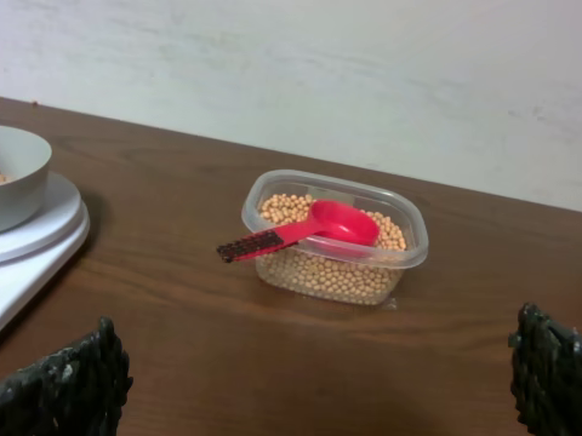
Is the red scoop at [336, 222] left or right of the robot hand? Horizontally, the red scoop at [336, 222] is offset from the gripper to the right.
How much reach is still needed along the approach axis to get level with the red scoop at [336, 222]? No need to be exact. Along the gripper's pointing direction, the red scoop at [336, 222] lies ahead of the fingertips by 10 inches.
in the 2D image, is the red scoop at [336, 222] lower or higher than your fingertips In the 2D image, the red scoop at [336, 222] appears higher than the fingertips.
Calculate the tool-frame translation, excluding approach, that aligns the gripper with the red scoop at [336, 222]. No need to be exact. Aligning the claw with the red scoop at [336, 222] in the end effector's frame takes 1 inch right and 3 inches down.
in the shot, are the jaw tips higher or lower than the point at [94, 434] The jaw tips are higher in the shot.
